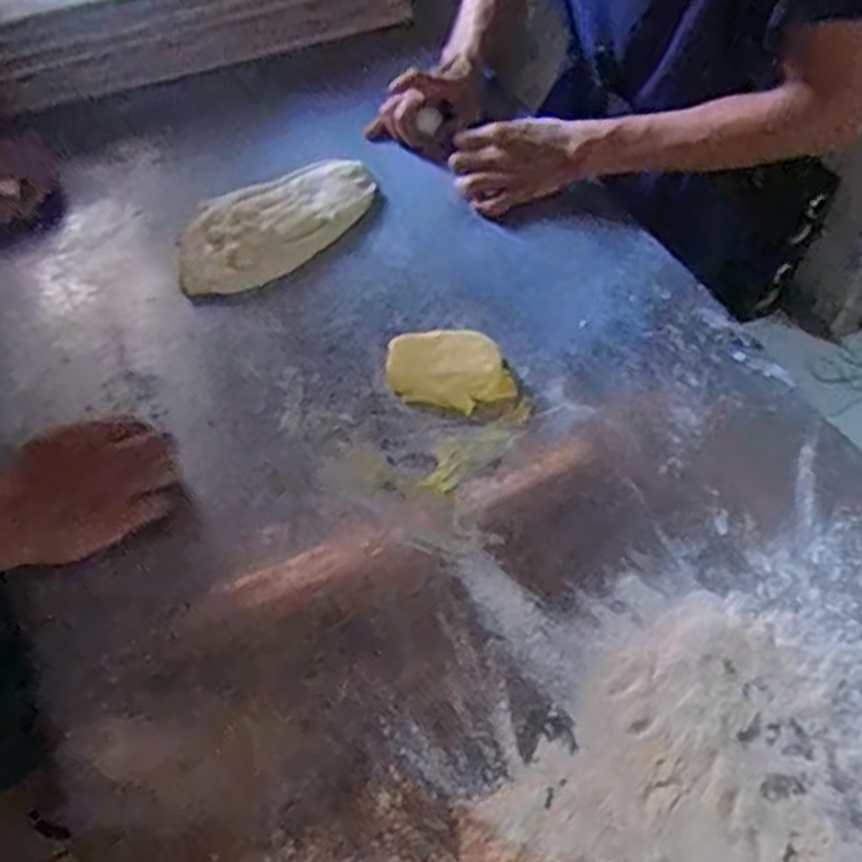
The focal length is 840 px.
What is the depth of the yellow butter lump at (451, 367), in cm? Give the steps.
Edge pixels: (384, 374), (513, 375)
Real span ≈ 10.5 cm
Span in the image = sqrt((513 - 384)^2 + (375 - 374)^2) = 129 px
Depth = focal length * real span / span in the image = 840 * 10.5 / 129 = 68.4 cm
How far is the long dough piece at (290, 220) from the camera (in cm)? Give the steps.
Edge pixels: (178, 262), (377, 194)
Real span ≈ 20.0 cm
Span in the image = sqrt((377 - 178)^2 + (262 - 194)^2) = 210 px
Depth = focal length * real span / span in the image = 840 * 20.0 / 210 = 80.0 cm
